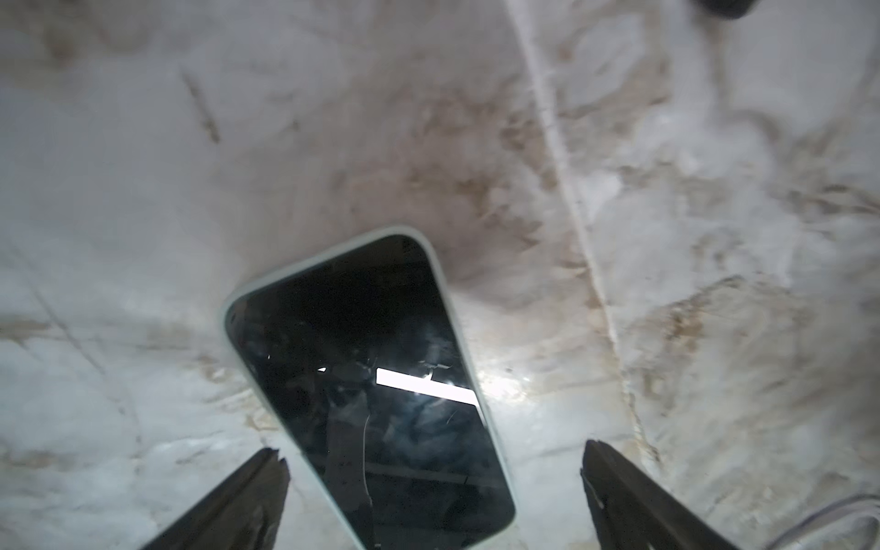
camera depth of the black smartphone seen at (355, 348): 4.5in
